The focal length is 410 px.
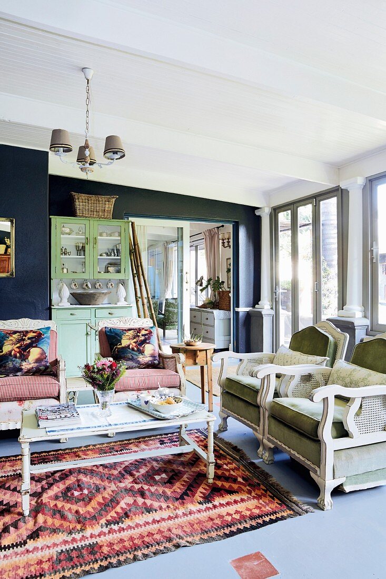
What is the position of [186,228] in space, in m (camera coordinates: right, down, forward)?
(-0.11, -1.03, 6.96)

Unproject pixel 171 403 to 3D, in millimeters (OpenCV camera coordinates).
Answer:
(-149, 791, 2854)

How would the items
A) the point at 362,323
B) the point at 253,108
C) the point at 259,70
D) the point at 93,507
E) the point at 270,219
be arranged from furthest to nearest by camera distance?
the point at 270,219 > the point at 362,323 > the point at 253,108 > the point at 259,70 > the point at 93,507

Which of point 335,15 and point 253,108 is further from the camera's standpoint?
point 253,108

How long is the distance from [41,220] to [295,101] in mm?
3184

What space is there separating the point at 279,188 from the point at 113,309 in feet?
10.7

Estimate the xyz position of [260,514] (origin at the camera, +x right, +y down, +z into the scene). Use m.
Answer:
(0.39, 1.30, 2.38)

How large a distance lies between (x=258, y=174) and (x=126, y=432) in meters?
4.10

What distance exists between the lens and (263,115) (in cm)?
405

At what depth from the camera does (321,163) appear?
212 inches

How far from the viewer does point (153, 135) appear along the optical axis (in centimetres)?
458

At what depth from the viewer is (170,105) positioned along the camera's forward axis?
393 cm

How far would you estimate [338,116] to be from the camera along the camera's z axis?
158 inches

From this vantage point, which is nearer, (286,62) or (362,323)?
(286,62)

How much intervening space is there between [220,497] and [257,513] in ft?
0.88

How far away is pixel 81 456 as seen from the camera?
123 inches

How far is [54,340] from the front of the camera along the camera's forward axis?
4.07m

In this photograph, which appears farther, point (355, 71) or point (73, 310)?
point (73, 310)

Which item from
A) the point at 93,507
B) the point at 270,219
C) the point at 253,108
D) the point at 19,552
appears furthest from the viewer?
the point at 270,219

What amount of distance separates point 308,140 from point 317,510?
381cm

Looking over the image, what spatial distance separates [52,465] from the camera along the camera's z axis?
98.7 inches

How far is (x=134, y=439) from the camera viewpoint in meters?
3.45

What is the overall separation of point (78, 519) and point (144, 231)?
489 centimetres
